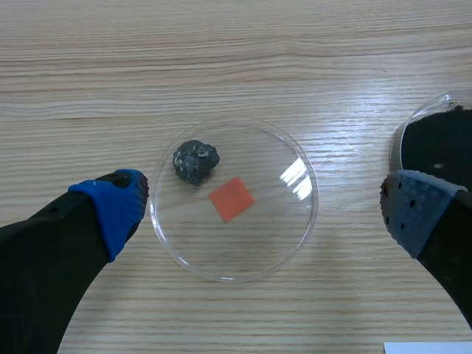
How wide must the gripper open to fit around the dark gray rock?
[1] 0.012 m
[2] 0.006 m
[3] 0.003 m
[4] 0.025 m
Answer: 4
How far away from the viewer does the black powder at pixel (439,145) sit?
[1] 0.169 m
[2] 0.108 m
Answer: 1
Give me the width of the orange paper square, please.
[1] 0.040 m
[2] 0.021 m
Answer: 2
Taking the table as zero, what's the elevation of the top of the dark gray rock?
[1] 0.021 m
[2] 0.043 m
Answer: 1
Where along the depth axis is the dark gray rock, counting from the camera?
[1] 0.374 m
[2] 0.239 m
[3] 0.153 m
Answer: 3
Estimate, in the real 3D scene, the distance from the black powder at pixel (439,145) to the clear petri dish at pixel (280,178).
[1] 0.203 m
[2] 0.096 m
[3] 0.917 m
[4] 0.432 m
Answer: 2
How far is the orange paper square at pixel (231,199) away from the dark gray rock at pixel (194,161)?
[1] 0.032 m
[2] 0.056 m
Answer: 1
